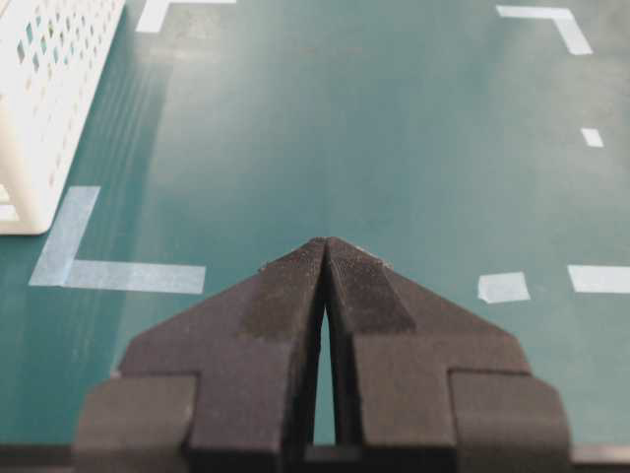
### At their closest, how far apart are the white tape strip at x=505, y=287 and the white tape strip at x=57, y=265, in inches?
6 inches.

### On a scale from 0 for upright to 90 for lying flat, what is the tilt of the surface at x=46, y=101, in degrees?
2 deg.

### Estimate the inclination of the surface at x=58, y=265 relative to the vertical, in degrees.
89 deg.

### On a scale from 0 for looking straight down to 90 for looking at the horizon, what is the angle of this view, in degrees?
42 deg.

